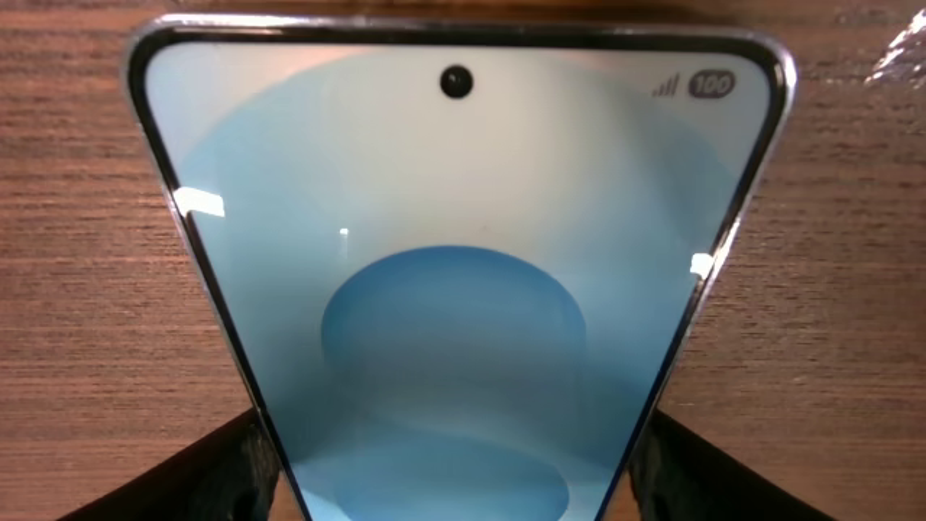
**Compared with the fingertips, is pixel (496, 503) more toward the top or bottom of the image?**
Bottom

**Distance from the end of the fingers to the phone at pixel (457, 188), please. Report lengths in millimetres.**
Approximately 56mm

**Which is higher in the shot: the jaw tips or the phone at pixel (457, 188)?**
The phone at pixel (457, 188)

